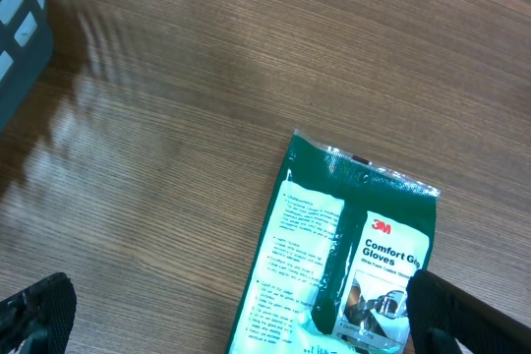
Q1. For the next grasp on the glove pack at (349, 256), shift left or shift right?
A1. The glove pack at (349, 256)? right.

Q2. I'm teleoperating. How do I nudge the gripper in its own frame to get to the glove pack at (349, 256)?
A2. Move 3.2 inches right, 3.3 inches down and 4.6 inches forward.

